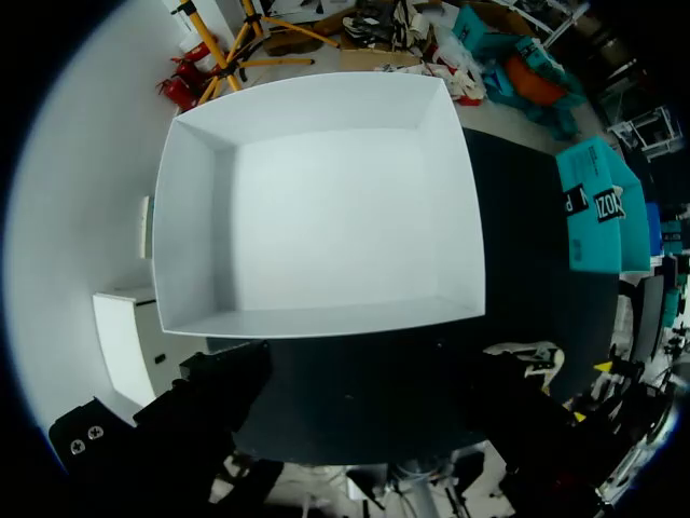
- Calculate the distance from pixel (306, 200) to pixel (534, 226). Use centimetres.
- 44.0cm
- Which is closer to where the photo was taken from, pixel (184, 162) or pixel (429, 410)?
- Pixel (184, 162)
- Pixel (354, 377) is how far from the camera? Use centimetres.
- 34.7cm
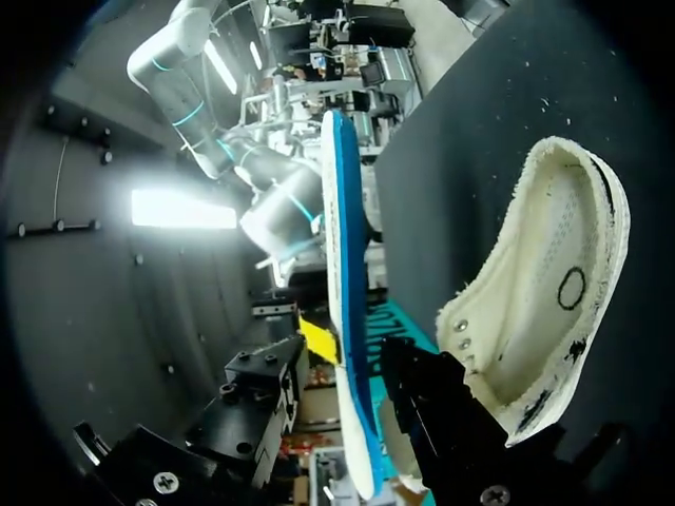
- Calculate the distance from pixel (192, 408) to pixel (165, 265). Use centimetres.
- 218.8cm
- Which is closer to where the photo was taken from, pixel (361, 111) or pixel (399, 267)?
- Pixel (399, 267)
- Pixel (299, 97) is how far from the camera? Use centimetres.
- 166.6cm
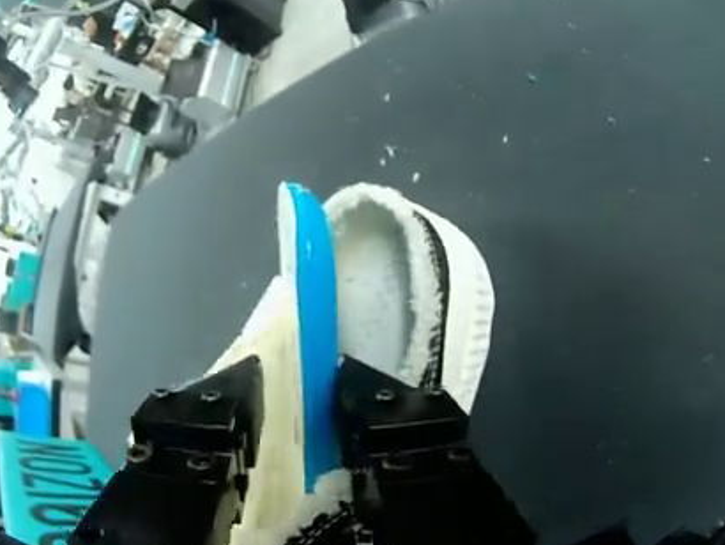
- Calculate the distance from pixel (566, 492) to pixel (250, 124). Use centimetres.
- 34.2cm
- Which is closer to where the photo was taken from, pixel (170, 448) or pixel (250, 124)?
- Pixel (170, 448)
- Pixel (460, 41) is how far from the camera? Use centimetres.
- 18.1cm
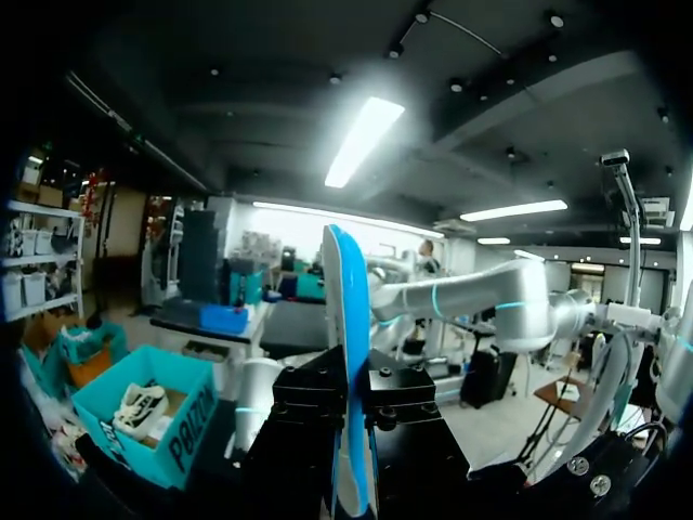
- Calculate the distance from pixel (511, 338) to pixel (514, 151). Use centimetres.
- 317.1cm
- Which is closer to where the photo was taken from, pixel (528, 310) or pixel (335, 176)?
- Pixel (528, 310)
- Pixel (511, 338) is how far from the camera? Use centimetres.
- 33.5cm
